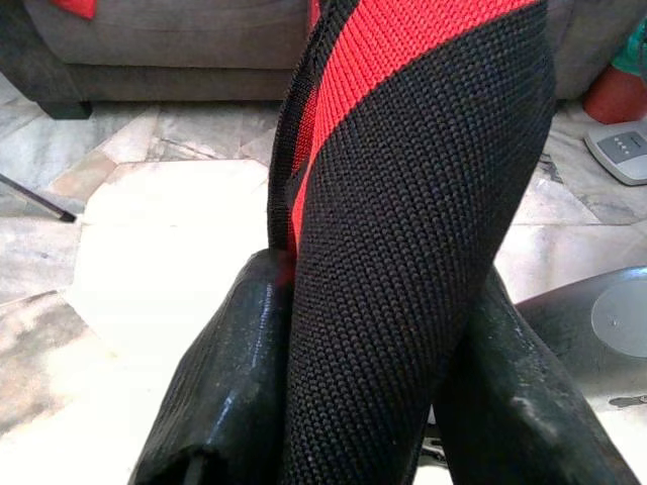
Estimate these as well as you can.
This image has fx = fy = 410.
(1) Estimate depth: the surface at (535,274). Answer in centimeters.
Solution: Around 103.8 centimeters
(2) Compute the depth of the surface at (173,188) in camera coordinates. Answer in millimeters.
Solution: Around 1150 millimeters
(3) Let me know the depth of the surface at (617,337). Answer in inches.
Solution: Around 10.6 inches
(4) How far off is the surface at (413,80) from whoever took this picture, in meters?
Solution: Around 0.057 meters
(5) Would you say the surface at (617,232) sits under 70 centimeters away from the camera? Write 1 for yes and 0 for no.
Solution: 0
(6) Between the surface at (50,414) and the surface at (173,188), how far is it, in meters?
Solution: Around 0.612 meters
